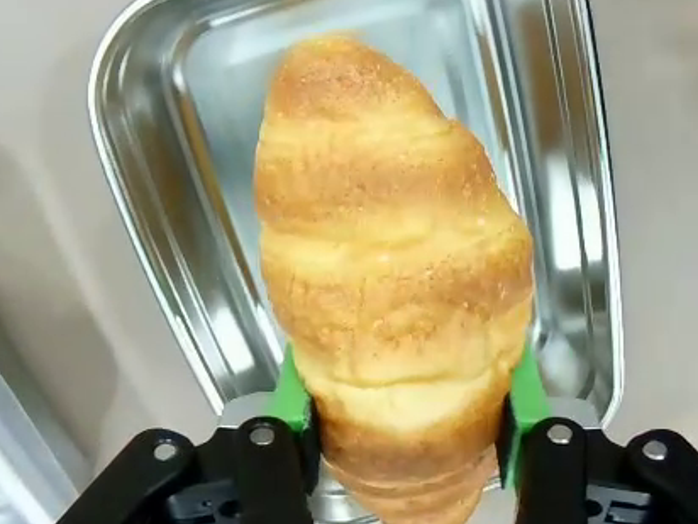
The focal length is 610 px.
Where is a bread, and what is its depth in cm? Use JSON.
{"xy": [397, 246], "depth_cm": 10.5}
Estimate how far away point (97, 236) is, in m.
0.198
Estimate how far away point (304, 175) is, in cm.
10.6
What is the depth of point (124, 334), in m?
0.211
